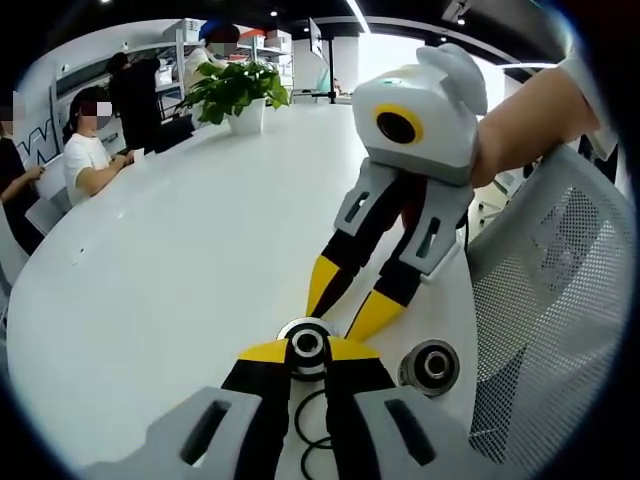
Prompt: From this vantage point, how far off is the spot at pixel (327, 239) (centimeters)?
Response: Approximately 22.6 centimeters

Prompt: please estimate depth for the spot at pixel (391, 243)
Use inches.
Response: Approximately 8.6 inches

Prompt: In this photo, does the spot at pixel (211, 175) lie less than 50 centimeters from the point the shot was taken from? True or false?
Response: True

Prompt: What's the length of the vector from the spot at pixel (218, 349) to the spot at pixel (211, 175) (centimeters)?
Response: Approximately 36.6 centimeters

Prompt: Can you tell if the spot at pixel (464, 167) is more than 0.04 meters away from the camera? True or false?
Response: True

